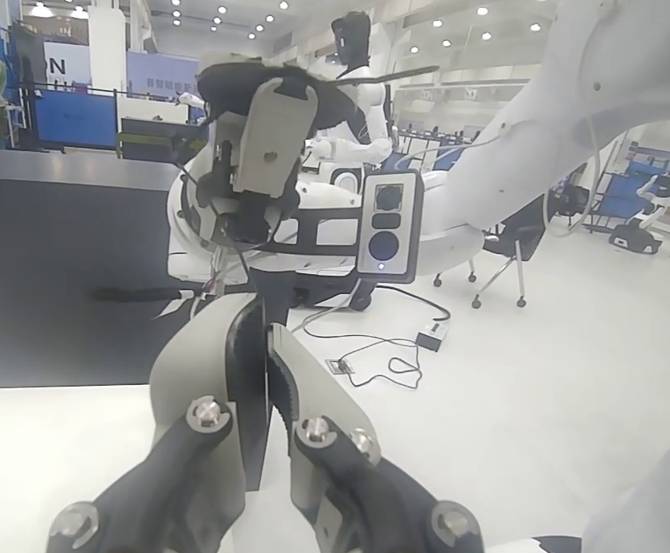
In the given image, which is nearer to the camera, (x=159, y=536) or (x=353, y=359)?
(x=159, y=536)

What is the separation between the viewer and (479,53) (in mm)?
7073

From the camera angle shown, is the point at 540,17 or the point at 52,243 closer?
the point at 52,243

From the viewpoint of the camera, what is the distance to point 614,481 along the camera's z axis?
1.62 m

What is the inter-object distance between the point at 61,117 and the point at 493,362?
22.581 feet

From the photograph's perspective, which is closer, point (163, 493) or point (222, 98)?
point (163, 493)

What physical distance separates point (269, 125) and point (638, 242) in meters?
7.51

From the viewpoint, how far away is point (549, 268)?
4410mm

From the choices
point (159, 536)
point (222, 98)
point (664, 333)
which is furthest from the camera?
point (664, 333)

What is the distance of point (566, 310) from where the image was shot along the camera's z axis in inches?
132.97

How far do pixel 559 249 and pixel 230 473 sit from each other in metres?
5.88

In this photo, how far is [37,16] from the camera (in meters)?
5.50

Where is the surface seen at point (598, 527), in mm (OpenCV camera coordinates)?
(270, 252, 385)

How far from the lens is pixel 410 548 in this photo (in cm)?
6.5

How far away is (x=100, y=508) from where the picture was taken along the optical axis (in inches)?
2.50

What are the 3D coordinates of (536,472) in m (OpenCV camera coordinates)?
(0.831, 0.799, 1.592)

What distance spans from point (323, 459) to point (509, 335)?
2936 mm

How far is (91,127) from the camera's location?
5.90 metres

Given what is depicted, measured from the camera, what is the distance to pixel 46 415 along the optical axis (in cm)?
45.1

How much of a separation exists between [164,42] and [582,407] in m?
7.68

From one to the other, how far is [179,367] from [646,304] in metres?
4.80

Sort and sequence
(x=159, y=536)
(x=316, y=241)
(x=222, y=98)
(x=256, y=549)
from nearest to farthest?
(x=159, y=536) < (x=222, y=98) < (x=316, y=241) < (x=256, y=549)

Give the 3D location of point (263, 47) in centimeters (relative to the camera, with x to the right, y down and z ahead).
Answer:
(-126.1, -398.3, 706.3)
